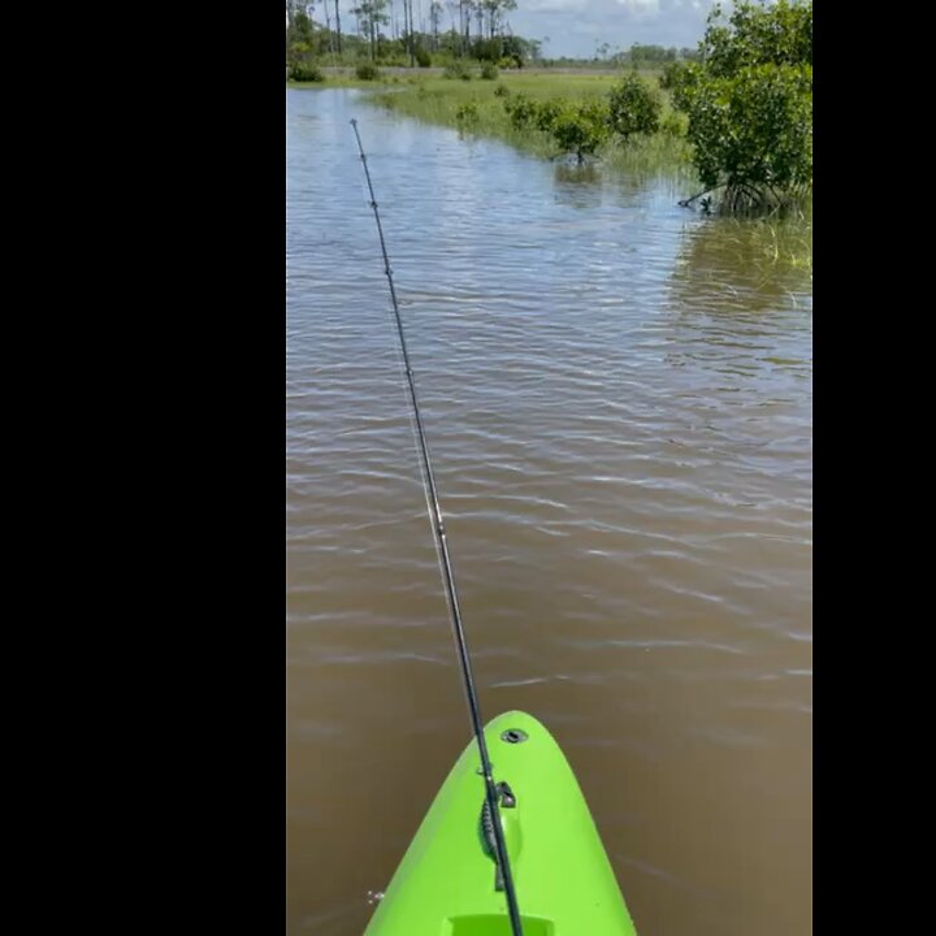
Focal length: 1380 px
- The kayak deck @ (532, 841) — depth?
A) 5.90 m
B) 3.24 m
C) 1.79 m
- B)
